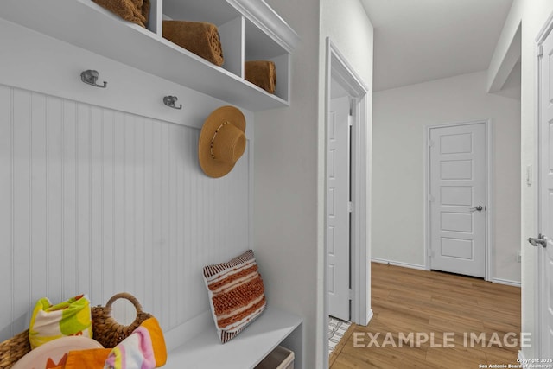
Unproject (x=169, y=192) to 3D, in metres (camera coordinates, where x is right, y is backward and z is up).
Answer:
(-0.47, -1.22, -0.03)

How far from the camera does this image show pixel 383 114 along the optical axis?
4176 mm

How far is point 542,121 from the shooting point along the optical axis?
1.58m

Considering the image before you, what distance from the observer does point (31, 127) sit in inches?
31.8

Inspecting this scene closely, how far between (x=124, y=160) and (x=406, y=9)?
2515 mm

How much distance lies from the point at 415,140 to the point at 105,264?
158 inches

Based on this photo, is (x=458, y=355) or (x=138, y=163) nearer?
(x=138, y=163)

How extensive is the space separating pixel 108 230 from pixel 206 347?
0.69 metres

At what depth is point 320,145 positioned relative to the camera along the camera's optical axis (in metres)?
1.52

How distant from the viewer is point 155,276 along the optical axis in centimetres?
116

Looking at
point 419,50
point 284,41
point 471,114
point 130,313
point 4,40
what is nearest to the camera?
point 4,40

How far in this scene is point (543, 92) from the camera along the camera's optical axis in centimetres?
157

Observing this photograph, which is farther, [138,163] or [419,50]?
[419,50]

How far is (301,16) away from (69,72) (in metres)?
1.21

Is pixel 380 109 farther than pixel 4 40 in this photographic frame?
Yes

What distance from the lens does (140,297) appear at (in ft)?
3.63

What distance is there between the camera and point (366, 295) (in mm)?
2389

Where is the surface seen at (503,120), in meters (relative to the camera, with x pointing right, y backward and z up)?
(2.78, -3.37, 0.78)

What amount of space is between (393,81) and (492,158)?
62.6 inches

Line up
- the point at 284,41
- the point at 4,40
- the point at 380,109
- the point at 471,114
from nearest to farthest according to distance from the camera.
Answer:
1. the point at 4,40
2. the point at 284,41
3. the point at 471,114
4. the point at 380,109

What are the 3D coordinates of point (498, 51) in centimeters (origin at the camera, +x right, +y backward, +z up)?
(228, -283, 137)

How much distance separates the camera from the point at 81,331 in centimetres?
82

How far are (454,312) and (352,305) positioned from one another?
1.05 m
